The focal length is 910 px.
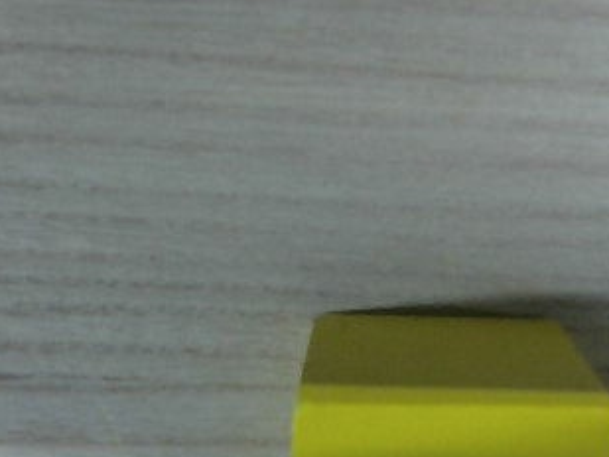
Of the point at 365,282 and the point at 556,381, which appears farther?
the point at 365,282

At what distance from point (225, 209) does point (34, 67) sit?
0.151 feet

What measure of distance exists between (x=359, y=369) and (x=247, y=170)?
0.162ft

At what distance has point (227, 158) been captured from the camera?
7.17 inches

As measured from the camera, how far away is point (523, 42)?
175 mm

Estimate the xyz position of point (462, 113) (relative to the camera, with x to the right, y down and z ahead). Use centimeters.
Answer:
(3.1, -2.3, 17.8)

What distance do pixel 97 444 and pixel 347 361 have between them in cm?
6.5

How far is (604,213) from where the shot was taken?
179mm

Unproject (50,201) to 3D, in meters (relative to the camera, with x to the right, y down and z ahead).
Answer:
(-0.050, -0.005, 0.186)

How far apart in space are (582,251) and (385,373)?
54 millimetres

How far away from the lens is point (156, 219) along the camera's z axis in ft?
0.607

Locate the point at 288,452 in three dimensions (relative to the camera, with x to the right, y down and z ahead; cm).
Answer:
(-0.3, 4.6, 19.1)

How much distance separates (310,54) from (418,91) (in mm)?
22

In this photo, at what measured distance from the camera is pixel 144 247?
18.6 cm

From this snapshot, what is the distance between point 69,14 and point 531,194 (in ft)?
0.318

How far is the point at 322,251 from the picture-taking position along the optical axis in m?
0.184

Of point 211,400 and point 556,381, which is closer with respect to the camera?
point 556,381

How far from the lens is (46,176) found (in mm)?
185

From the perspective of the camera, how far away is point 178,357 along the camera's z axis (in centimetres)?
18.9

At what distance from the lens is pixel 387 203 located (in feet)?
0.596
